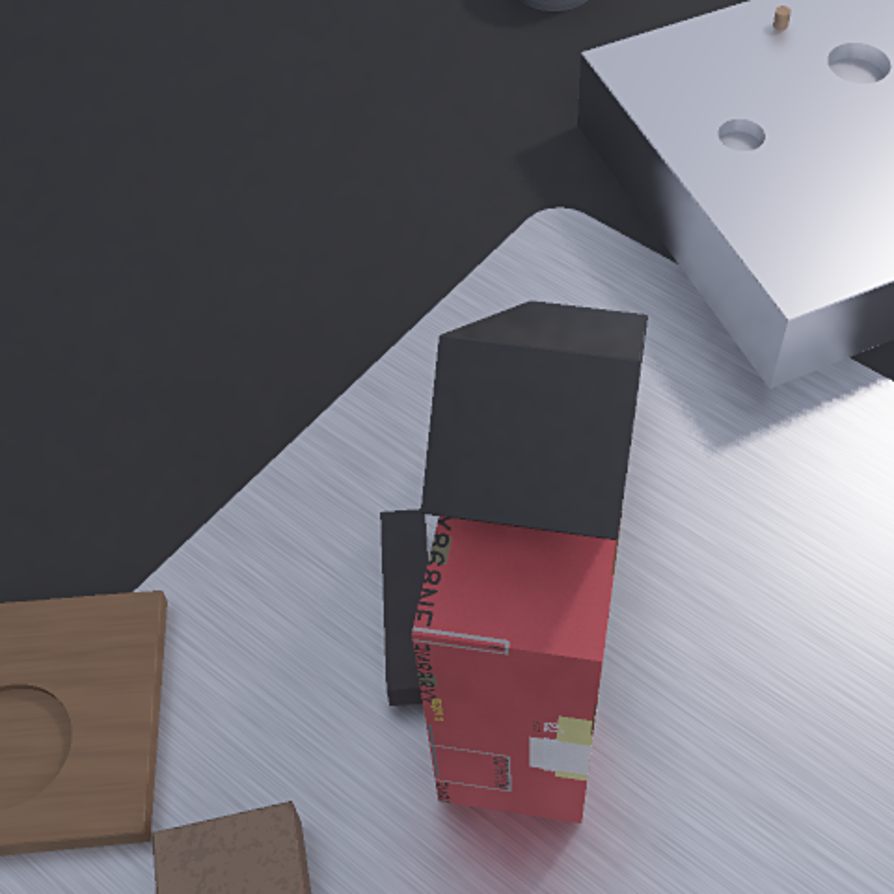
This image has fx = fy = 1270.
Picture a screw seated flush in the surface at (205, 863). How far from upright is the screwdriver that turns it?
0 deg

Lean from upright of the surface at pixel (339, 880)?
90 deg

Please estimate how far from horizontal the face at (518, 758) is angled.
90 deg

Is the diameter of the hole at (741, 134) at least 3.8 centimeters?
no

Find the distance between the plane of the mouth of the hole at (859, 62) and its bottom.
0.8 centimeters

